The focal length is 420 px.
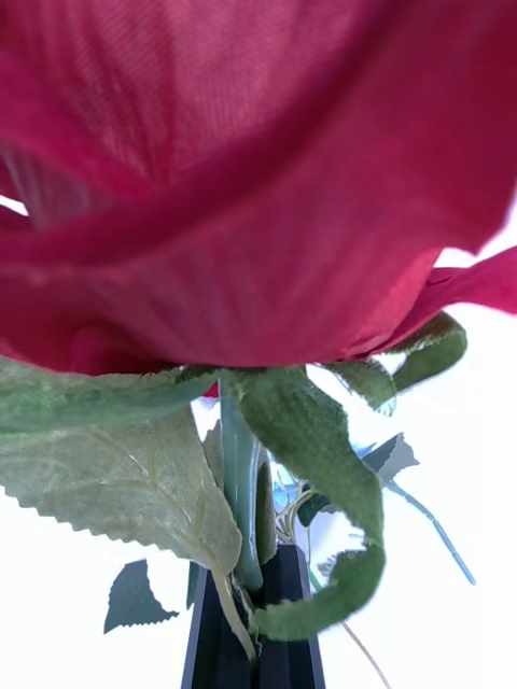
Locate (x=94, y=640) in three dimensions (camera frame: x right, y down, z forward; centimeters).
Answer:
(-9.8, 18.0, 25.3)

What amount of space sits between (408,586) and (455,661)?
0.067 metres

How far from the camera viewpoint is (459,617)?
1.104 ft

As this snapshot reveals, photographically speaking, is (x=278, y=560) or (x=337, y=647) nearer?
(x=278, y=560)

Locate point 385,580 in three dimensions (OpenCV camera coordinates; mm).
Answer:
(100, 183, 324)

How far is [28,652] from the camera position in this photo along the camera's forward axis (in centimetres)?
24.2

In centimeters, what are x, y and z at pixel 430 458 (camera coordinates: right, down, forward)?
(15.2, 9.9, 36.8)

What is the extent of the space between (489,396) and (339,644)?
0.852 feet

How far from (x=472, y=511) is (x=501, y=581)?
61mm

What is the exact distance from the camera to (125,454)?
7.3cm

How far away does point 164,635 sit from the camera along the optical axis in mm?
266

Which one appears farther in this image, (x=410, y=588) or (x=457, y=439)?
(x=457, y=439)

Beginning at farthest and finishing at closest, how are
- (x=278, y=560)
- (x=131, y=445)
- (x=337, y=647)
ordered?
1. (x=337, y=647)
2. (x=278, y=560)
3. (x=131, y=445)

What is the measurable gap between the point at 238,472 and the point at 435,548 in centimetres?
33.4

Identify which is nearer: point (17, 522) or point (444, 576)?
point (17, 522)

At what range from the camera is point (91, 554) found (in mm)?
265

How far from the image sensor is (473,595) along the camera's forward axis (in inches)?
13.61

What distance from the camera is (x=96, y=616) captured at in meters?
0.257

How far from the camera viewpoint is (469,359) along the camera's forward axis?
0.414 m

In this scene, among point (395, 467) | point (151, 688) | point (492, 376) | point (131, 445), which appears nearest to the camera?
point (131, 445)

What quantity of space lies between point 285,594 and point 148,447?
48 millimetres

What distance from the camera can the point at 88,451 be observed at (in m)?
0.070

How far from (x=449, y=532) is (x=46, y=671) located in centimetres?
30.8
